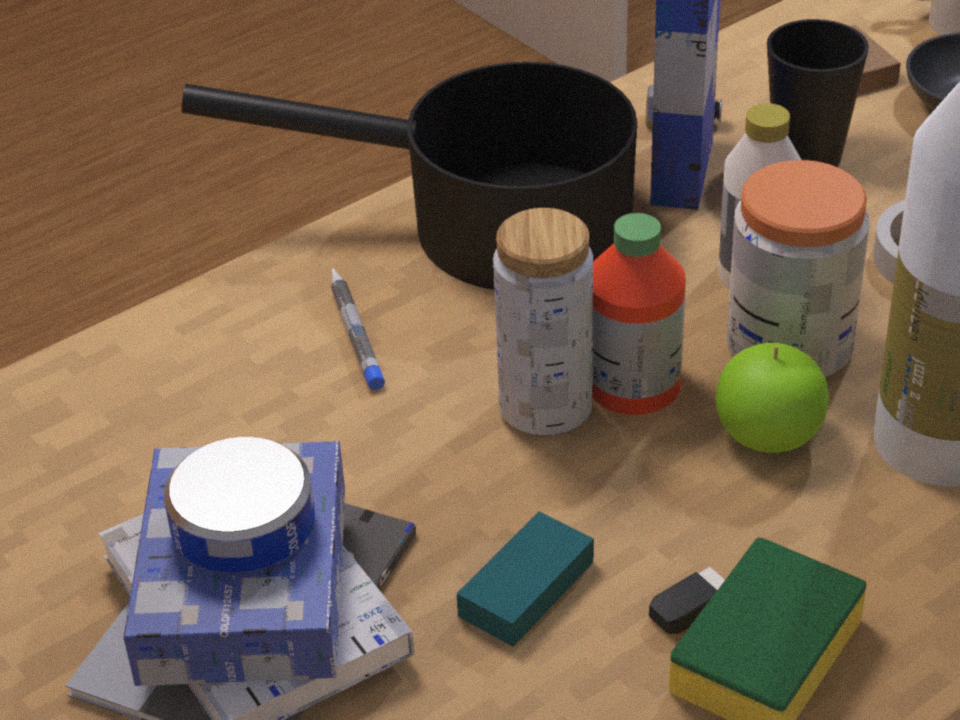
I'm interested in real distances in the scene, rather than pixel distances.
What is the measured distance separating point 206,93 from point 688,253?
1.240 ft

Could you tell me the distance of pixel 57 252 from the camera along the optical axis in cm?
298.8

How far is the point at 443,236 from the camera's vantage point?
137.6cm

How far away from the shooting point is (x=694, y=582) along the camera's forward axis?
3.719 ft

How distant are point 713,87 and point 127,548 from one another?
1.987 feet

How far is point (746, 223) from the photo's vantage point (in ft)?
4.06

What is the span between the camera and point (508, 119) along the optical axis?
4.830ft

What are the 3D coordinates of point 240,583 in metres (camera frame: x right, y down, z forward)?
(-0.137, 0.127, 1.065)

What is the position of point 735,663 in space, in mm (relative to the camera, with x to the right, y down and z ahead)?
(145, 172, 1058)

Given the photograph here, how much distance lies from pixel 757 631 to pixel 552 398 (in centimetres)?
23.1

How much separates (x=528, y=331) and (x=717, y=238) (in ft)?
0.92

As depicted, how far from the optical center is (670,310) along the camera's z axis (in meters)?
1.22

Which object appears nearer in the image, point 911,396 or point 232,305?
point 911,396

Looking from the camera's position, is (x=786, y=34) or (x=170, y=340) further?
(x=786, y=34)

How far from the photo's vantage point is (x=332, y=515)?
1.10m

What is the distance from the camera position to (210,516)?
105.7 centimetres

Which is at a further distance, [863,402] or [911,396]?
[863,402]
